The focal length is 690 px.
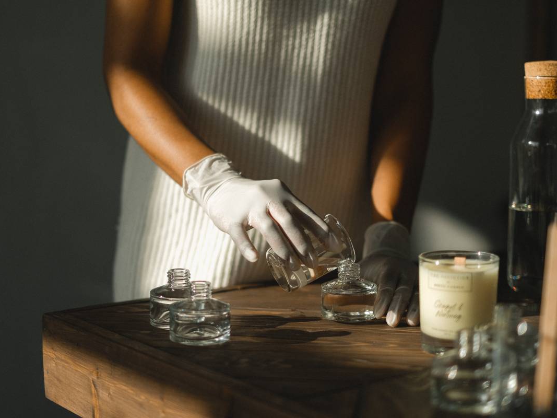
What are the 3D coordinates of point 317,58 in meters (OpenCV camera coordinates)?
(0.09, -0.33, 1.52)

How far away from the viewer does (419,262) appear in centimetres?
87

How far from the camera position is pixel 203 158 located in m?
1.26

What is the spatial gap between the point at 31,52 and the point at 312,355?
1546 mm

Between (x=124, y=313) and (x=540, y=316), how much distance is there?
2.05 ft

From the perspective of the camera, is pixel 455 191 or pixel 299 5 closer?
pixel 299 5

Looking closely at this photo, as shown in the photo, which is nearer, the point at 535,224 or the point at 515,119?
the point at 535,224

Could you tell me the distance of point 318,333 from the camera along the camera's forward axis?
3.11 ft

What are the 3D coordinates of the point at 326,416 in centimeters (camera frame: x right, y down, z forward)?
(4, 19, 64)

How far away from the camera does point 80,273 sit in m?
2.17

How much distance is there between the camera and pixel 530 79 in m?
1.09

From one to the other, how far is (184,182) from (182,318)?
0.45 metres

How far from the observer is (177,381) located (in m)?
0.78

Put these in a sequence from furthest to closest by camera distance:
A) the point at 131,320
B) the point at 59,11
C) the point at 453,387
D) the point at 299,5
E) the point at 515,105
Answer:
the point at 515,105
the point at 59,11
the point at 299,5
the point at 131,320
the point at 453,387

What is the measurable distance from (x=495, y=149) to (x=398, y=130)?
1.86m

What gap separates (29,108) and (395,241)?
1232 millimetres

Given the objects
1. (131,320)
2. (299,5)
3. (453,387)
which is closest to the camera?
(453,387)

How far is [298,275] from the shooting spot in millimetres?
1094

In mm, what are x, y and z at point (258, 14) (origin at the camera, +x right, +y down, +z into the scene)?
(-42, -409, 1447)

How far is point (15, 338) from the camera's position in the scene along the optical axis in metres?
2.07

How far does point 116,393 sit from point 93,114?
1.44m

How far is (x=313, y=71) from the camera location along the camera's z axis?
4.99 feet

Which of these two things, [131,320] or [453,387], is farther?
[131,320]
